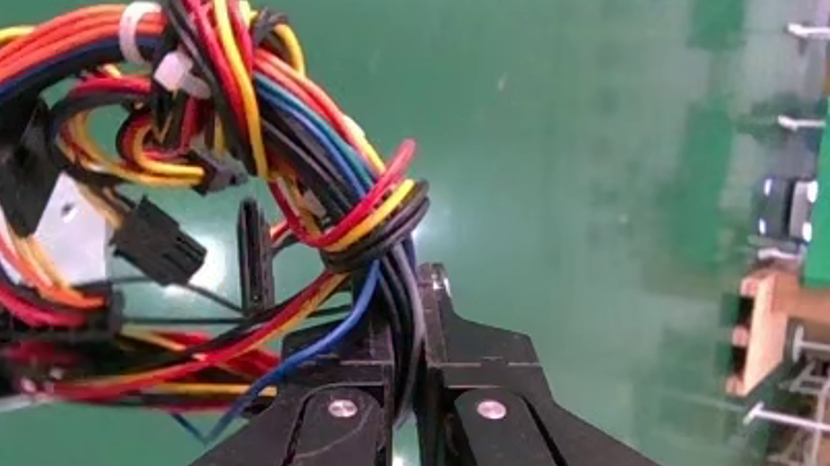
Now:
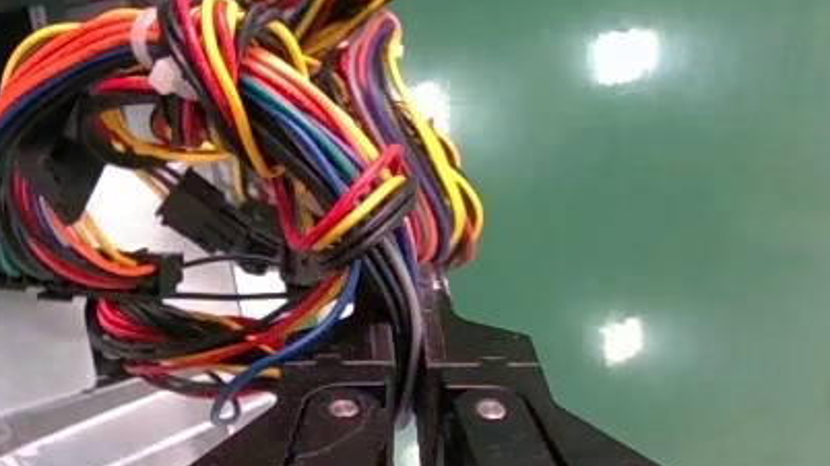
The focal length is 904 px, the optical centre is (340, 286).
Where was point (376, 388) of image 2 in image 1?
on the gripper
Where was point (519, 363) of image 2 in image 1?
on the gripper
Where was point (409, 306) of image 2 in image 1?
on the gripper
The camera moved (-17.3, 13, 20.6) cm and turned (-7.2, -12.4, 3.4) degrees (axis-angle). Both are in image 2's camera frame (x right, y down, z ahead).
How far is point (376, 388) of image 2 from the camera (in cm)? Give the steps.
In image 1: it moves with the camera, so can't triangulate
Estimated depth ≈ 12.8 cm
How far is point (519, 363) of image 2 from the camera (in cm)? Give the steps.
In image 1: it moves with the camera, so can't triangulate
Estimated depth ≈ 13.1 cm
